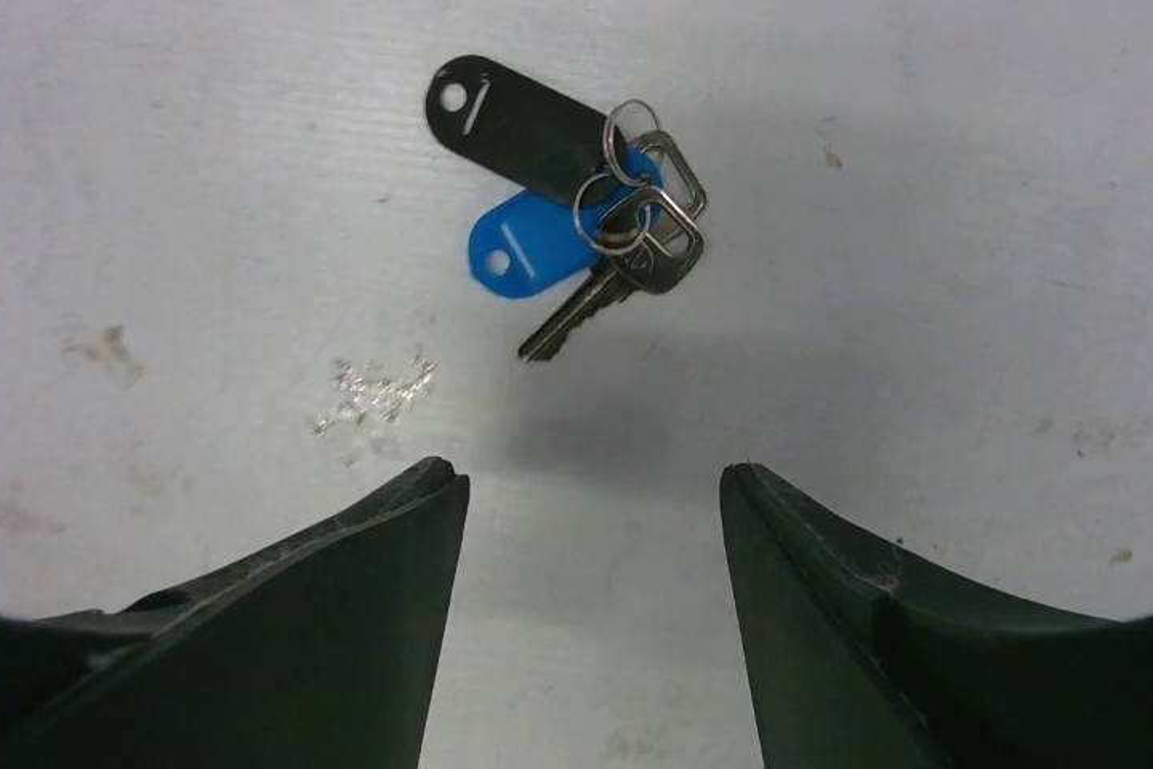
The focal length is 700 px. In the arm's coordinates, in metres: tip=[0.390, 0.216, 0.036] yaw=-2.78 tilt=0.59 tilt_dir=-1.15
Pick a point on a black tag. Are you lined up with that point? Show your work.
Black tag: pixel (521, 128)
Spot straight below the gripper: (595, 421)
Offset right in the picture ≈ -0.017 m
Offset up in the picture ≈ 0.071 m
Picture right, in the arm's axes = (cos(yaw), sin(yaw)) = (cos(-2.78), sin(-2.78)) = (-0.935, -0.354)
Picture up, in the arm's axes = (-sin(yaw), cos(yaw)) = (0.354, -0.935)
Move = offset right * picture right + offset up * picture up = -0.017 * (-0.935, -0.354) + 0.071 * (0.354, -0.935) = (0.041, -0.060) m
New position = tip + move = (0.390, 0.216) + (0.041, -0.060) = (0.431, 0.156) m
Length of the move = sqrt(0.041^2 + (-0.060)^2) = 0.073 m
Lined up (within 0.02 m)? 0.073 >= 0.02, so no
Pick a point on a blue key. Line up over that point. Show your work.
Blue key: pixel (526, 247)
Spot straight below the gripper: (595, 421)
Offset right in the picture ≈ -0.016 m
Offset up in the picture ≈ 0.045 m
Picture right, in the arm's axes = (cos(yaw), sin(yaw)) = (cos(-2.78), sin(-2.78)) = (-0.935, -0.354)
Picture up, in the arm's axes = (-sin(yaw), cos(yaw)) = (0.354, -0.935)
Move = offset right * picture right + offset up * picture up = -0.016 * (-0.935, -0.354) + 0.045 * (0.354, -0.935) = (0.031, -0.036) m
New position = tip + move = (0.390, 0.216) + (0.031, -0.036) = (0.421, 0.180) m
Length of the move = sqrt(0.031^2 + (-0.036)^2) = 0.048 m
Lined up before the move (within 0.02 m)? 0.048 >= 0.02, so no
